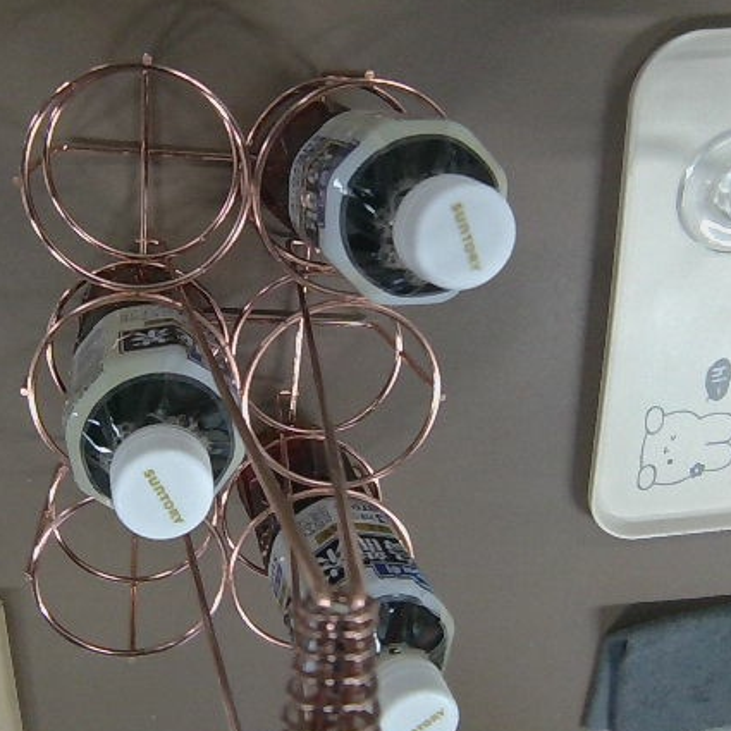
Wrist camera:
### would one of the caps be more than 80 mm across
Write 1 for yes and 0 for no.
0

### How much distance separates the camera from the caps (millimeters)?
238

